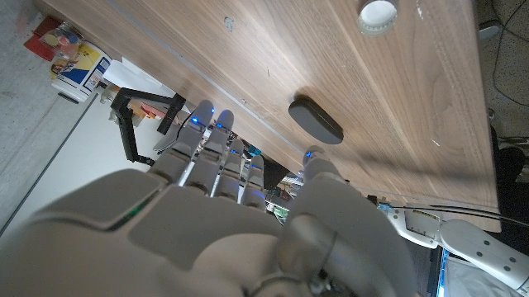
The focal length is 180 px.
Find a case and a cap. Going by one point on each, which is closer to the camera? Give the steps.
Case: at (315, 121), depth ≈ 40.6 cm
Cap: at (378, 13), depth ≈ 20.2 cm
Comparison: 20.2 < 40.6
Closer to the camera: cap
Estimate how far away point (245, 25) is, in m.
0.30
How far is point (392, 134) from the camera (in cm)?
38.9
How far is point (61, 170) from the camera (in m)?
1.75
